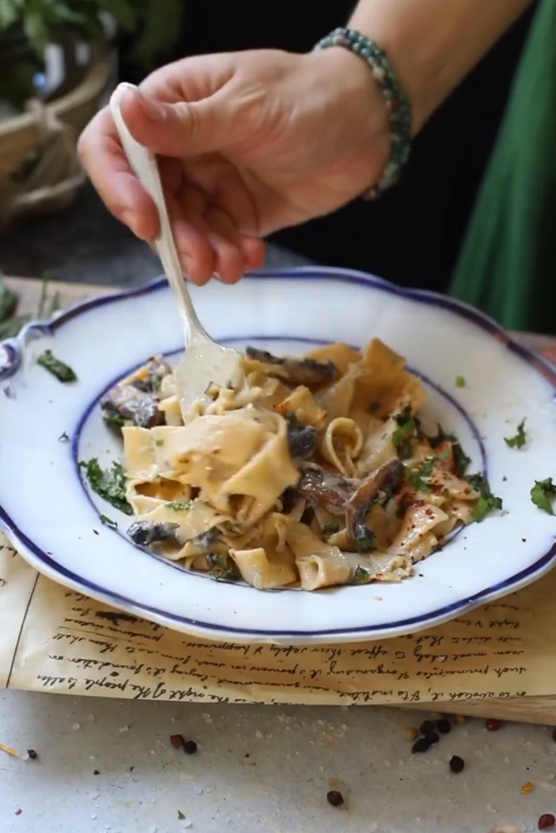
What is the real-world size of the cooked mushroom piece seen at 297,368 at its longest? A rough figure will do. Maybe 0.04 m.
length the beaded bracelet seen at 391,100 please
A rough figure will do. I'd guess 0.07 m.
